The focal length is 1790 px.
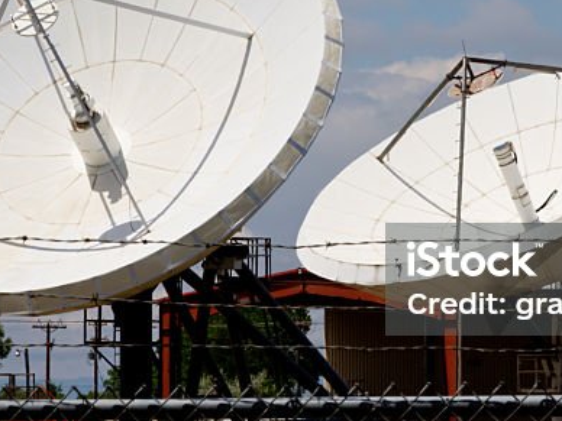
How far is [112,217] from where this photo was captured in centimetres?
3099

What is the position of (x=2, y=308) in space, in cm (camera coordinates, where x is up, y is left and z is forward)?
(-163, 462, 2966)

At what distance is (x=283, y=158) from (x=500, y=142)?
36.6 feet

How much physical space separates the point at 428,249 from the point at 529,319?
718 centimetres

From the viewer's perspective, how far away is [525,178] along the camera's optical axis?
1460 inches

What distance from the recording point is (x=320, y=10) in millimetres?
29154

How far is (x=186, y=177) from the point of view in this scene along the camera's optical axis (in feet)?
98.9

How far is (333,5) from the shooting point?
29.3 meters

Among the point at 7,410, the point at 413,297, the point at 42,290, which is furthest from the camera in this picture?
the point at 413,297

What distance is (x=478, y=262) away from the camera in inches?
1354

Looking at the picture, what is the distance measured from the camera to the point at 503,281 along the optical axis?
3486cm

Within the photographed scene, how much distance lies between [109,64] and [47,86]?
4.29ft

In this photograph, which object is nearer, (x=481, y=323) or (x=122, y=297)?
(x=122, y=297)

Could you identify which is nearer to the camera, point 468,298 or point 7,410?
point 7,410

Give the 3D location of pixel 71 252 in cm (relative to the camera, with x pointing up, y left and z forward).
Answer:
(-71, 352, 3007)

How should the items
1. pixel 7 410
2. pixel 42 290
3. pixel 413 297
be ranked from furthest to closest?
1. pixel 413 297
2. pixel 42 290
3. pixel 7 410

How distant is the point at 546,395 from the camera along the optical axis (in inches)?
260

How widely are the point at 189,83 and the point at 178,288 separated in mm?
7578

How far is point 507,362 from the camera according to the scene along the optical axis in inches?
1929

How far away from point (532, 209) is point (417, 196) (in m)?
2.38

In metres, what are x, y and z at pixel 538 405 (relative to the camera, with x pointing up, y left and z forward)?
(-0.67, -0.89, 6.25)

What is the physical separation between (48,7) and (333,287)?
2449 cm

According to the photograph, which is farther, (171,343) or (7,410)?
(171,343)
